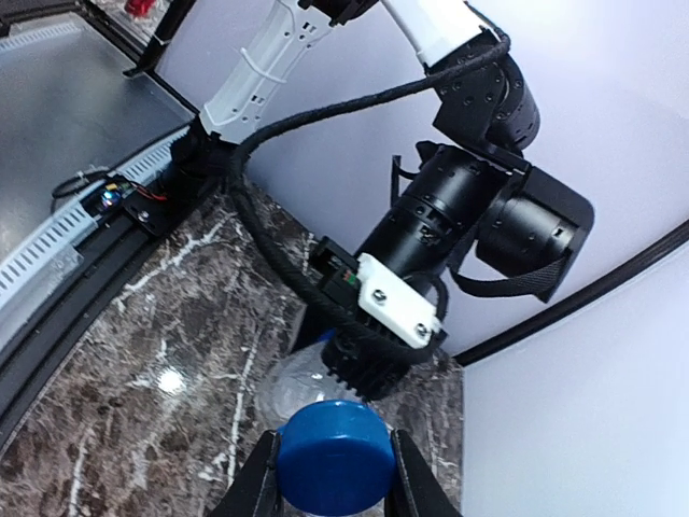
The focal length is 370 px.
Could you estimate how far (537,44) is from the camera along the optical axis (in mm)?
468

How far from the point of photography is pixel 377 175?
0.688m

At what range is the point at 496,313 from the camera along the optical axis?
2.684 feet

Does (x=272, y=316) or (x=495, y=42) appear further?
(x=272, y=316)

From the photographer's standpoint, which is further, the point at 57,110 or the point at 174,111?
the point at 174,111

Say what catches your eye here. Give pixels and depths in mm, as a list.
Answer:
- blue cap [334,461]: 78 mm

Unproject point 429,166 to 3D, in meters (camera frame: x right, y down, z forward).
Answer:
(0.064, -0.062, 0.238)

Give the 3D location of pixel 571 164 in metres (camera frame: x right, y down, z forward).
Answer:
(0.439, -0.176, 0.572)

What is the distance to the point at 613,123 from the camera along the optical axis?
0.504m

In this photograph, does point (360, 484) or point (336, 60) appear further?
point (336, 60)

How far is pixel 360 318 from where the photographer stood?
0.159m

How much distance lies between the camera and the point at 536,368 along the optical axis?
723 mm

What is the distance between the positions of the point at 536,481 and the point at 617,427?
0.182 meters

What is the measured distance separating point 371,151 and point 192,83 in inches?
14.95

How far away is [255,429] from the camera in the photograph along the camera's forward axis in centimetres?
42.0

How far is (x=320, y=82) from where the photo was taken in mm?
605

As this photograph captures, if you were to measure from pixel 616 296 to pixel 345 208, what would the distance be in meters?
0.645

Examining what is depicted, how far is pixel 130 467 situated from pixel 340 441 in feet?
1.121
